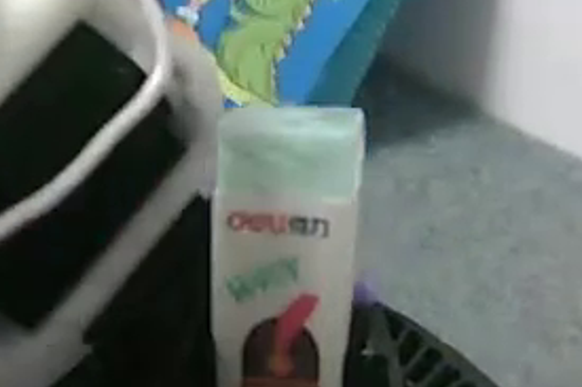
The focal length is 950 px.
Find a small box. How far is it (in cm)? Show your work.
Position in the image: (280, 375)
Edges: (218, 356), (343, 360)
Size in the image = sqrt((343 - 218)^2 + (360 - 356)^2) = 125 px
True size ≈ 1.5 cm
Distance = focal length * true size / size in the image = 950 * 1.5 / 125 = 11.4 cm
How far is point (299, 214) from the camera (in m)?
0.113
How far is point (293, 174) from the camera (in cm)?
11.2
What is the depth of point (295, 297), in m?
0.116
